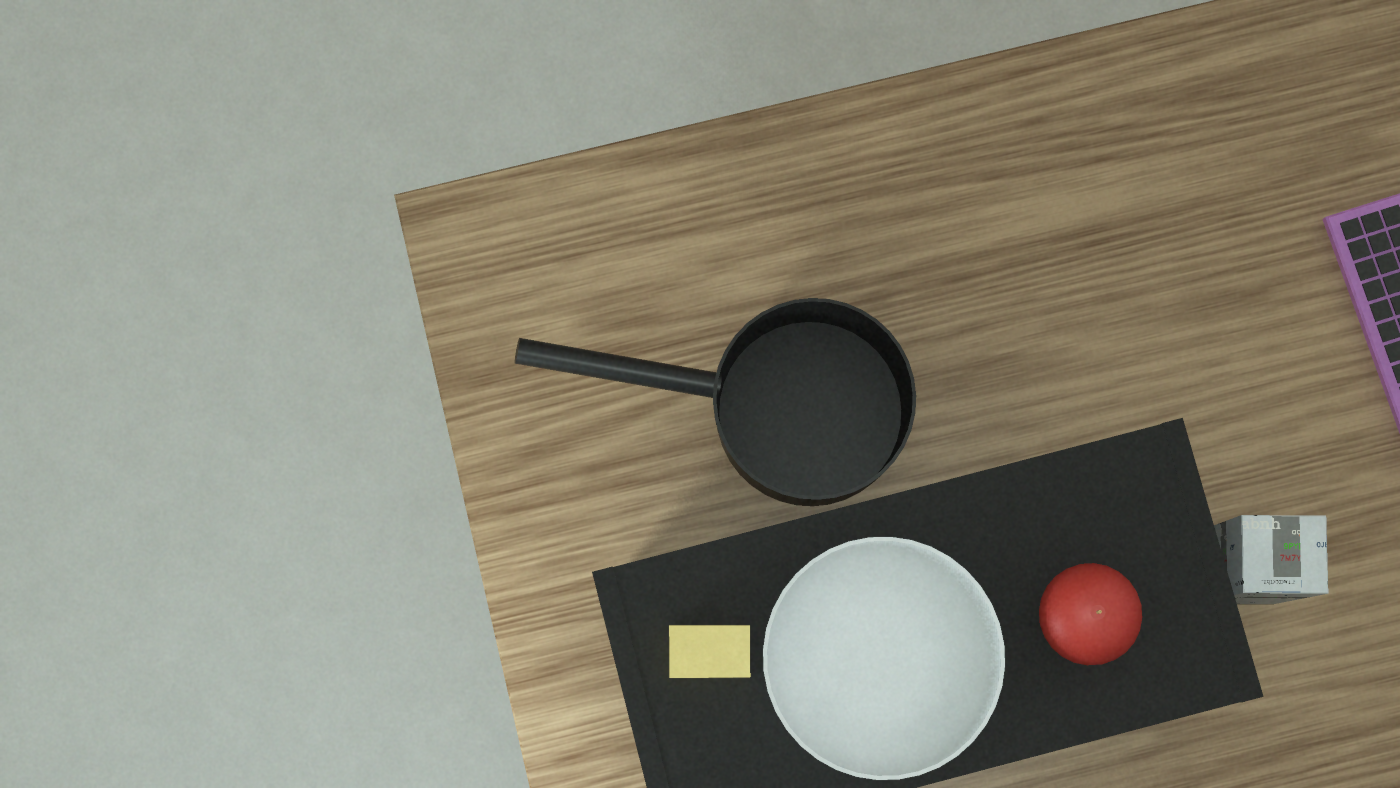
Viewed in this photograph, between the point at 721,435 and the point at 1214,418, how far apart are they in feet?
1.45

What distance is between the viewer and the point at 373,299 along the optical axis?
8.978 ft

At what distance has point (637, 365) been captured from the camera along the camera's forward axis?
198.6 cm

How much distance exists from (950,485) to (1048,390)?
290mm

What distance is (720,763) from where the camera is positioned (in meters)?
1.80

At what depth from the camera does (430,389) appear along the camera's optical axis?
2722mm

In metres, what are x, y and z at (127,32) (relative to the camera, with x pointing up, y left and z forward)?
(0.421, 0.667, 2.780)

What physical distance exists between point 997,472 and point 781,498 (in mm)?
259

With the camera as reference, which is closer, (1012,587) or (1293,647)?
(1012,587)

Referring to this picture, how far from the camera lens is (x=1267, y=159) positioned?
83.24 inches

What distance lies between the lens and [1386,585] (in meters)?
2.06

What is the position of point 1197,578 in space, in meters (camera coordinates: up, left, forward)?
(-0.141, -0.380, 1.821)

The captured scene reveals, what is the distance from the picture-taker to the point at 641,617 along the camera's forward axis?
5.969 feet

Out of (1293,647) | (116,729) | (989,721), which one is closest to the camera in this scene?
(989,721)

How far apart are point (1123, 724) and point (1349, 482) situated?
0.40m

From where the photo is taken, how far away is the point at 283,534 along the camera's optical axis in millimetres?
2701

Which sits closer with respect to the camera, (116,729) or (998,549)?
(998,549)
